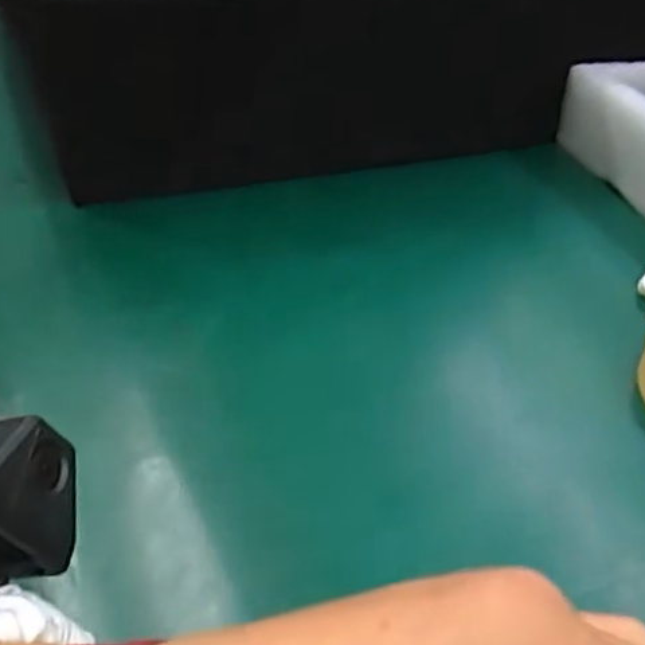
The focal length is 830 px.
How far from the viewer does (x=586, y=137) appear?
0.569m

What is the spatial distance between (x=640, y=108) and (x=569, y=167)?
6.2 cm

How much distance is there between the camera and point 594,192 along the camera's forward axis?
1.745 ft

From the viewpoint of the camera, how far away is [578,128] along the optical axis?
570mm

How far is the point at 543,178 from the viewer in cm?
53.7

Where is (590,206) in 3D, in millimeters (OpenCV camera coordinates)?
(169, -73, 515)

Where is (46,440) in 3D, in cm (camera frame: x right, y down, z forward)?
(-6.2, 2.6, 18.8)

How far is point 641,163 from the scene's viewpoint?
519 mm

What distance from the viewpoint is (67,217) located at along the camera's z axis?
475 mm

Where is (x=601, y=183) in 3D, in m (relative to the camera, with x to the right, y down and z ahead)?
(0.184, -0.092, 0.540)

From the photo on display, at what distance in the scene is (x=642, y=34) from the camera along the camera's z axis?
56.3 centimetres

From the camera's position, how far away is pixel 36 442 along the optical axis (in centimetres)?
18.5

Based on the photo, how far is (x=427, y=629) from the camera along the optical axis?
0.132 metres
